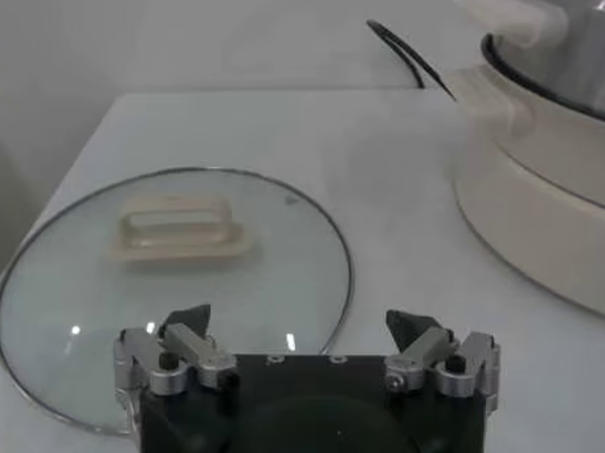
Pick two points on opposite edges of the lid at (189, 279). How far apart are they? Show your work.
Actual span ≈ 28.0 cm
Endpoints: (0, 356), (333, 221)
Span in pixels = sqrt((333 - 0)^2 + (356 - 221)^2) = 359 px
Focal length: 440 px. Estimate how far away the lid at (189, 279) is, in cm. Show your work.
Distance from the camera = focal length * actual span / span in pixels = 440 * 28.0 / 359 = 34.3 cm
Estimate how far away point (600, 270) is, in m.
0.305
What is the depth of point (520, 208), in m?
0.337
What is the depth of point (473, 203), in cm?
39.5
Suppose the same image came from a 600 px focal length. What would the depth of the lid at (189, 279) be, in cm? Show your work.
Distance from the camera = focal length * actual span / span in pixels = 600 * 28.0 / 359 = 46.8 cm
